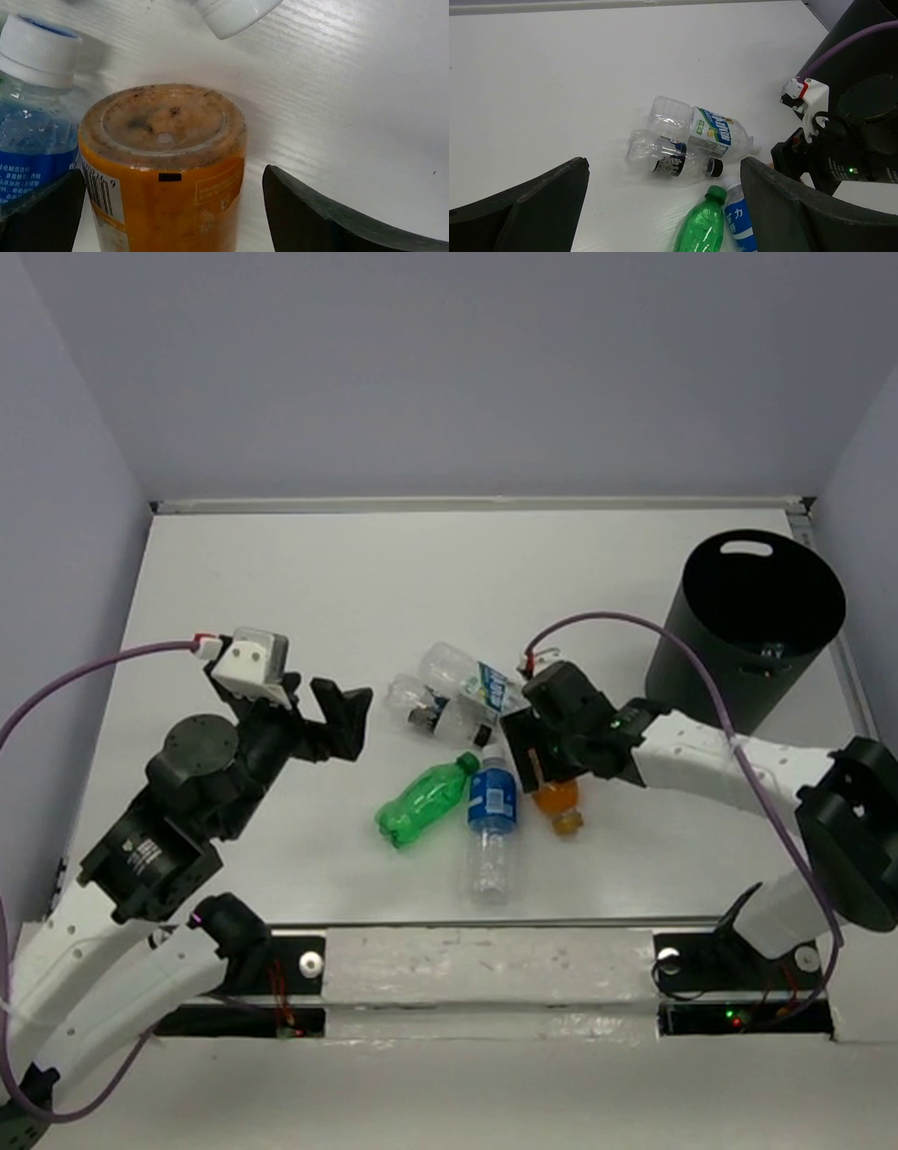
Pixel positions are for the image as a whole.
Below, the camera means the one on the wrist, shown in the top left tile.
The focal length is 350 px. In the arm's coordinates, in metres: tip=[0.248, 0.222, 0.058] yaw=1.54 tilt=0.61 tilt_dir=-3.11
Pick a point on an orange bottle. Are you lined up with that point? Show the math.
Orange bottle: at (164, 182)
Spot straight below the gripper: (173, 175)
Offset right in the picture ≈ 0.001 m
Offset up in the picture ≈ 0.015 m
Picture right, in the arm's axes = (cos(yaw), sin(yaw)) = (cos(1.54), sin(1.54)) = (0.031, 1.000)
Picture up, in the arm's axes = (-sin(yaw), cos(yaw)) = (-1.000, 0.031)
Move = offset right × picture right + offset up × picture up = 0.001 × (0.031, 1.000) + 0.015 × (-1.000, 0.031) = (-0.015, 0.001) m
Goal = tip + move = (0.248, 0.222) + (-0.015, 0.001) = (0.233, 0.223) m
Distance to move = √((-0.015)² + 0.001²) = 0.015 m
Lined up (within 0.02 m)? 0.015 < 0.02, so yes
